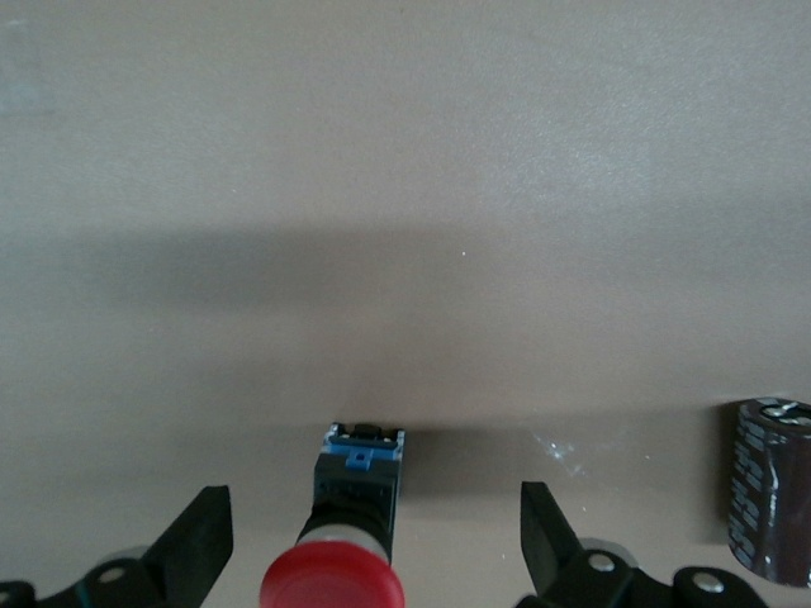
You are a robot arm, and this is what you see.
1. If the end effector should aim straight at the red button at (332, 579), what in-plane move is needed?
left by 0.9 centimeters / down by 0.1 centimeters
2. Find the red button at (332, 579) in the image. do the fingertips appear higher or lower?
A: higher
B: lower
A
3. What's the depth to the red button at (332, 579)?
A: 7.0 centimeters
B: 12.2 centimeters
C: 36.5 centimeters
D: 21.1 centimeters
B
